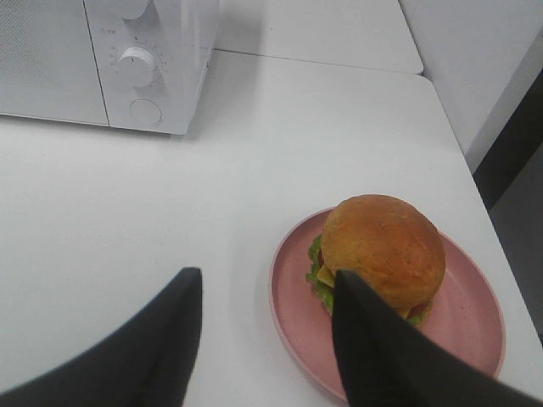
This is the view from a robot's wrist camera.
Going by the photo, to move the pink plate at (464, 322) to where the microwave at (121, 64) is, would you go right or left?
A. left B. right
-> A
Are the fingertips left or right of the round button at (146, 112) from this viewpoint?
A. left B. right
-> B
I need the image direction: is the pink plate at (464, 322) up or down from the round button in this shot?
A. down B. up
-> A
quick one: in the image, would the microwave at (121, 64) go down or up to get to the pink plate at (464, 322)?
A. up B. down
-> B
